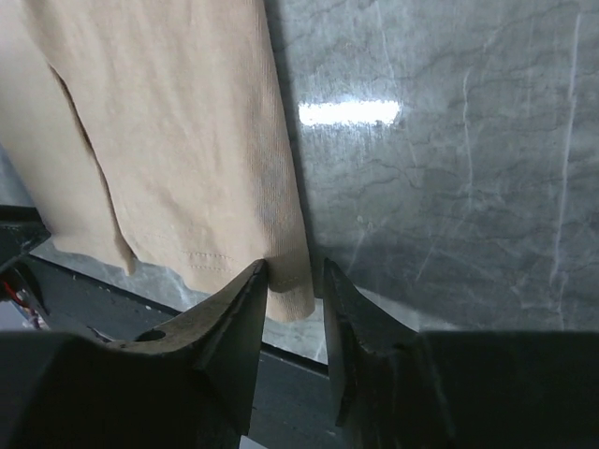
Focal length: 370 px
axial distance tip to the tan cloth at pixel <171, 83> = 5.3 cm
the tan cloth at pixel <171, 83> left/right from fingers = Left: 4.9 cm
